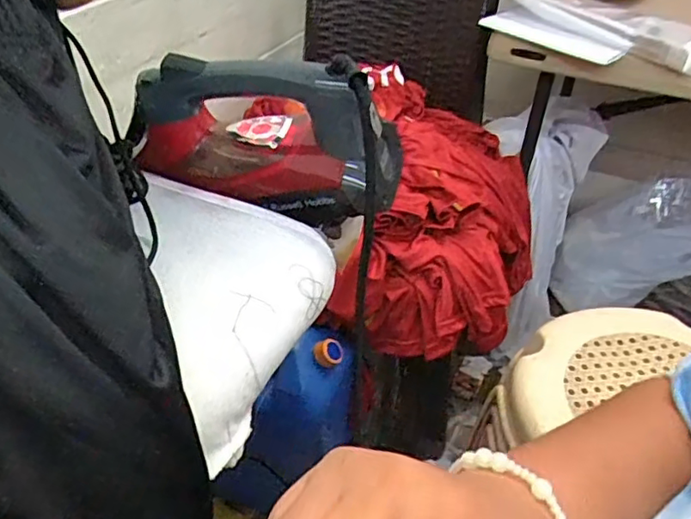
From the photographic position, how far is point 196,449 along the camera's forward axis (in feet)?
0.98

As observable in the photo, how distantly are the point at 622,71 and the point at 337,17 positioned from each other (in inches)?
21.17

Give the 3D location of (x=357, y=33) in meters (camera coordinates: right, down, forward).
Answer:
(0.023, -0.443, 1.180)

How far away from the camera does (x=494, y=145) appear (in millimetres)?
1096

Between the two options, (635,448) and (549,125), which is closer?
(635,448)

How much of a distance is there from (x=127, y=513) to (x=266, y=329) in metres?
0.17

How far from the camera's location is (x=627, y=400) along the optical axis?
337 millimetres

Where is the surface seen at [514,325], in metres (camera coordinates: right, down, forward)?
(0.364, 0.142, 1.296)

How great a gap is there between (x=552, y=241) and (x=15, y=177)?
1.17 m

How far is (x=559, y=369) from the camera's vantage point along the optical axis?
687mm

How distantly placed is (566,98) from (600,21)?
7.83 inches

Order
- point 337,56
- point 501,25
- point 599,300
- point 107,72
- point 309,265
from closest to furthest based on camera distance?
point 309,265
point 107,72
point 501,25
point 337,56
point 599,300

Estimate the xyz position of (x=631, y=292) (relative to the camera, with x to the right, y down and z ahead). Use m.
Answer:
(0.656, 0.076, 1.380)

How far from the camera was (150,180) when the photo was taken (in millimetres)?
529

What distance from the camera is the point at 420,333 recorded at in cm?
88.6

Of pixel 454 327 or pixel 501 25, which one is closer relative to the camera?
pixel 454 327

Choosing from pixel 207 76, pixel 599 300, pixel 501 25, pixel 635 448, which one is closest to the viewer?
pixel 635 448

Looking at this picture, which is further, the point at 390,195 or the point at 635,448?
the point at 390,195

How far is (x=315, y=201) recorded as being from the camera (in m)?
0.52

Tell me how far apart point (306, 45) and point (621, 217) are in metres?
0.79

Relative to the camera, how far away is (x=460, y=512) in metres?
0.17

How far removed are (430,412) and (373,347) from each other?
0.39m

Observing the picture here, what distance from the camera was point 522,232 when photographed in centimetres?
100.8
